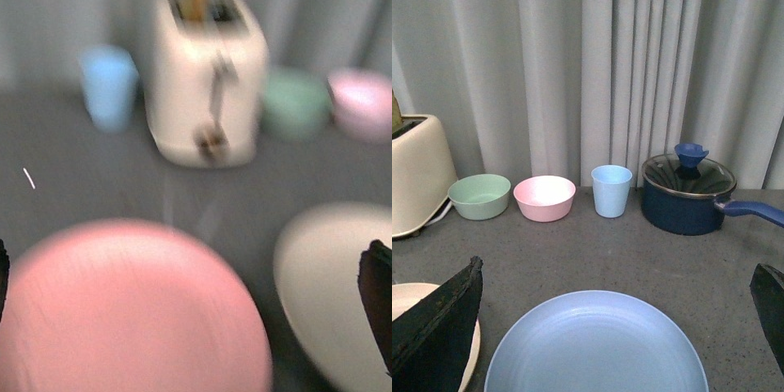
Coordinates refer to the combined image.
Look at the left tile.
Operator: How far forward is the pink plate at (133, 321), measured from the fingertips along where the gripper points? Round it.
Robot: 18 centimetres
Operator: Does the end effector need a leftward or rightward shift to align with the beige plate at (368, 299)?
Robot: right
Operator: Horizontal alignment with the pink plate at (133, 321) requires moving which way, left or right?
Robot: left
